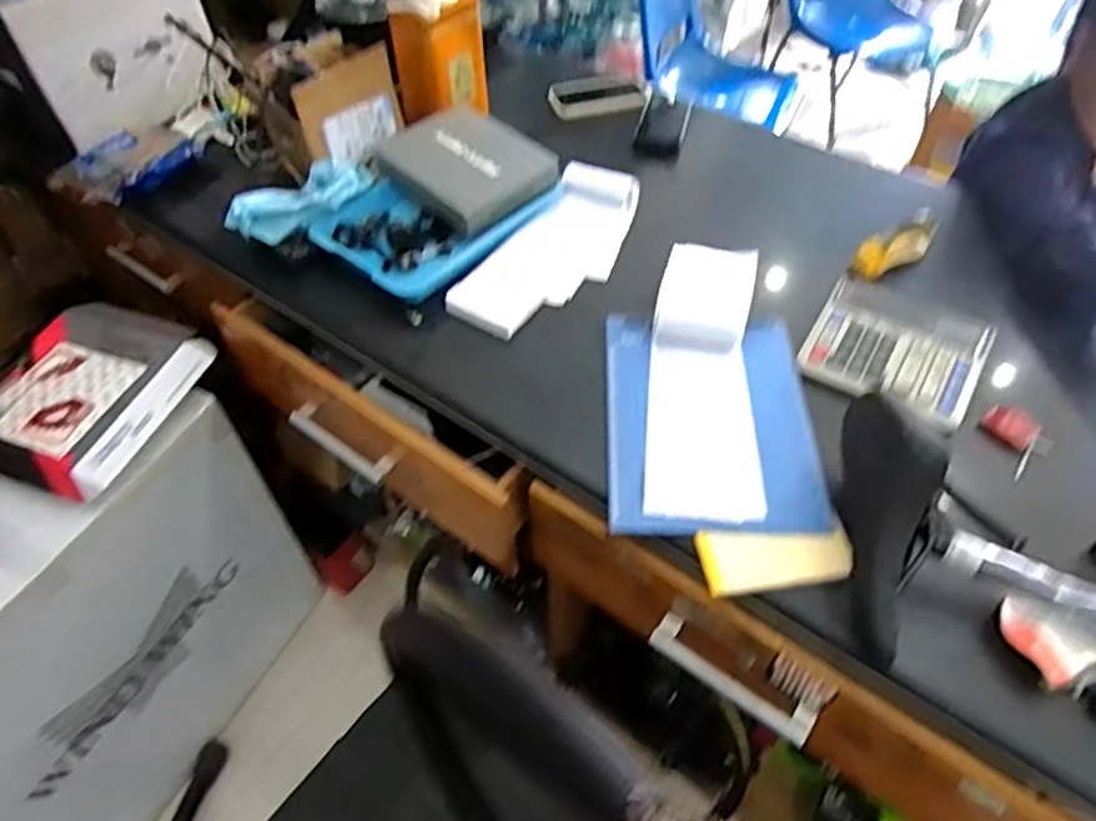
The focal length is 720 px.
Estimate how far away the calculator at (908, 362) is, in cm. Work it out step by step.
Opposite edges: (815, 321), (978, 383)
True size ≈ 21.0 cm
Size in the image = √((978 − 815)² + (383 − 321)²) = 174 px
Depth = focal length × true size ÷ size in the image = 720 × 21.0 ÷ 174 = 86.9 cm
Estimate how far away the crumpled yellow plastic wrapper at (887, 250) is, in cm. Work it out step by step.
Opposite edges: (849, 268), (935, 231)
True size ≈ 13.0 cm
Size in the image = √((935 − 849)² + (268 − 231)²) = 94 px
Depth = focal length × true size ÷ size in the image = 720 × 13.0 ÷ 94 = 99.6 cm
